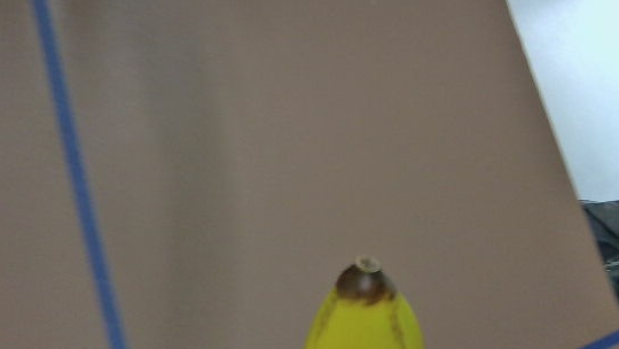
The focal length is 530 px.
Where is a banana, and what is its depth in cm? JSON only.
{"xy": [363, 347], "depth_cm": 12.4}
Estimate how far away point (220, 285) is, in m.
0.366
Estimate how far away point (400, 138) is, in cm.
44.1
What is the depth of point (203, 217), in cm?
37.1
